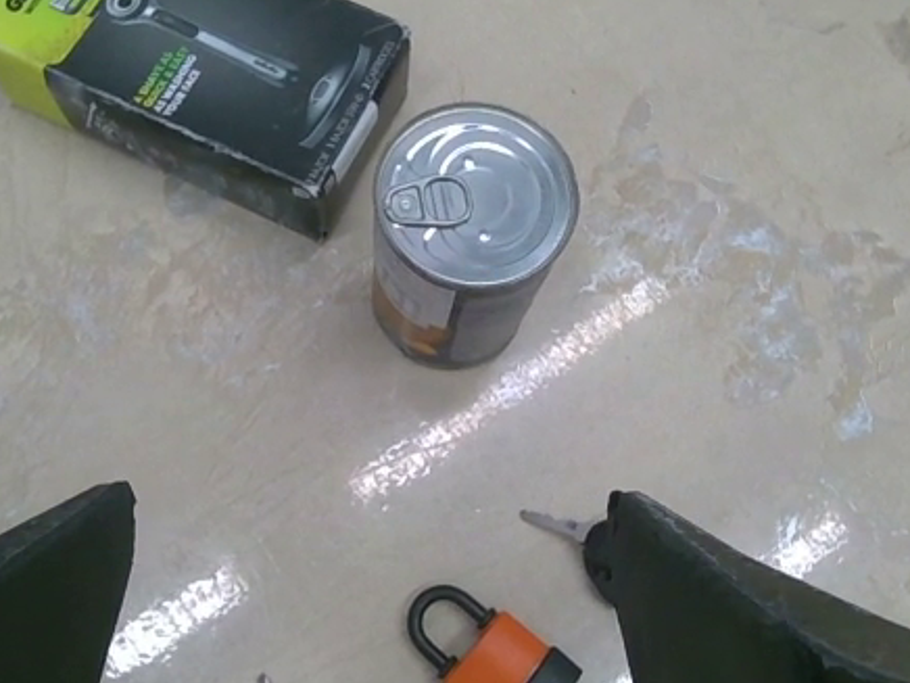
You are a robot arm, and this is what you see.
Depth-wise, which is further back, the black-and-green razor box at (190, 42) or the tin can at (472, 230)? The black-and-green razor box is further away.
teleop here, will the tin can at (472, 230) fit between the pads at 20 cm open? yes
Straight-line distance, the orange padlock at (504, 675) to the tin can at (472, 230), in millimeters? roughly 178 mm
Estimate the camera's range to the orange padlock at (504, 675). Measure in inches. I'd estimate 13.0 in.
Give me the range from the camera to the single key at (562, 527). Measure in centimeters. 36.8 cm, roughly.
